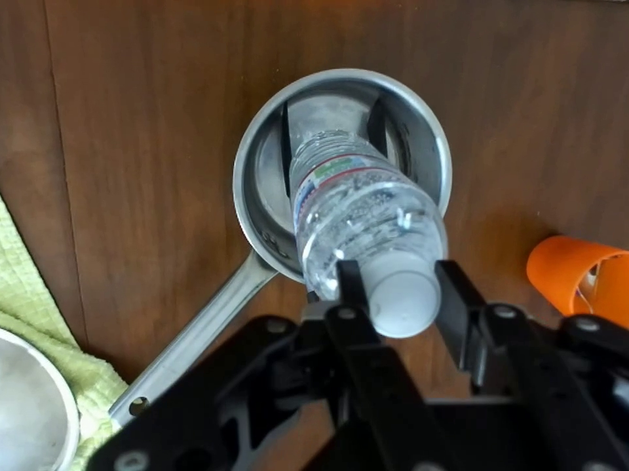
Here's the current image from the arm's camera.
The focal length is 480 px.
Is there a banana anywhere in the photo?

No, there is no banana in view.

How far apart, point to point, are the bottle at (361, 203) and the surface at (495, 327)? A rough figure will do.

8 cm

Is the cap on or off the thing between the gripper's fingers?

The cap is on

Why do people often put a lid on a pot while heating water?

A lid keeps the heat and steam in, so the water boils sooner.

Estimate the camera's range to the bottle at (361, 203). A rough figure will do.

18 cm

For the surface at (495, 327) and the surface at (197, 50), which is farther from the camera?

the surface at (197, 50)

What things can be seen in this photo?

A clear plastic bottle, a metal pan with a long handle, an orange cup-like object, a light green cloth, part of a round pale metal container and a black gripper are on or above a brown wooden surface.

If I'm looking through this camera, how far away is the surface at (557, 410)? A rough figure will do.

8 cm

